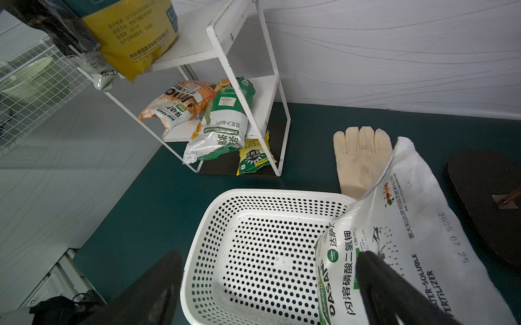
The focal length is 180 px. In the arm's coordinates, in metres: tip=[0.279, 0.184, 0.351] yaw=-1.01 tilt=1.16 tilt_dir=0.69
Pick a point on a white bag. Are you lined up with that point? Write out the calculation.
White bag: at (404, 224)
Going straight down, the gripper lands at: (314, 302)
Error right in the image: about 0.116 m
Error up in the image: about 0.051 m
Image right, in the arm's axes = (cos(yaw), sin(yaw)) = (cos(-1.01), sin(-1.01)) = (0.532, -0.847)
Image up, in the arm's axes = (-sin(yaw), cos(yaw)) = (0.847, 0.532)
Move = error right * image right + error up * image up = 0.116 * (0.532, -0.847) + 0.051 * (0.847, 0.532) = (0.105, -0.071) m
New position = tip + move = (0.279, 0.184) + (0.105, -0.071) = (0.384, 0.113) m
Distance to move = sqrt(0.105^2 + (-0.071)^2) = 0.127 m
Lined up (within 0.02 m)? 0.127 >= 0.02, so no
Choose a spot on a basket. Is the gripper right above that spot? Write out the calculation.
Basket: at (250, 279)
Going straight down, the gripper lands at: (314, 302)
Error right in the image: about -0.130 m
Error up in the image: about 0.039 m
Image right, in the arm's axes = (cos(yaw), sin(yaw)) = (cos(-1.01), sin(-1.01)) = (0.532, -0.847)
Image up, in the arm's axes = (-sin(yaw), cos(yaw)) = (0.847, 0.532)
Move = error right * image right + error up * image up = -0.130 * (0.532, -0.847) + 0.039 * (0.847, 0.532) = (-0.036, 0.131) m
New position = tip + move = (0.279, 0.184) + (-0.036, 0.131) = (0.243, 0.315) m
Distance to move = sqrt((-0.036)^2 + 0.131^2) = 0.136 m
Lined up (within 0.02 m)? 0.136 >= 0.02, so no
